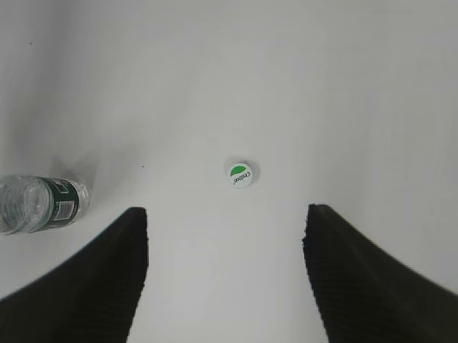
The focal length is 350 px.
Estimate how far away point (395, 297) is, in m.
0.069
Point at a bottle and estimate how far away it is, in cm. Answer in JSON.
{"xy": [36, 204], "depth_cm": 34.6}
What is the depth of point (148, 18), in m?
0.458
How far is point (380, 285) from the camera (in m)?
0.074
